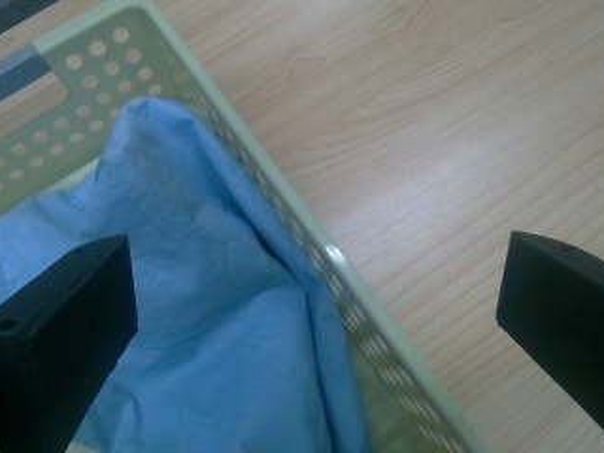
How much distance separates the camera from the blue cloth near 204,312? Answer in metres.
Looks like 0.175 m.
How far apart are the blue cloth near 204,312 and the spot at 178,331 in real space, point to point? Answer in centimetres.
It's about 1.4 cm.
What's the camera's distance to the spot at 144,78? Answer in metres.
It's about 0.253 m away.
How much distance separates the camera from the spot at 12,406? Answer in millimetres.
About 58 mm.
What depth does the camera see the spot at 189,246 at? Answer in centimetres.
16.2 cm or so.
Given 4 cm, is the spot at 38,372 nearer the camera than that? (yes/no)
no
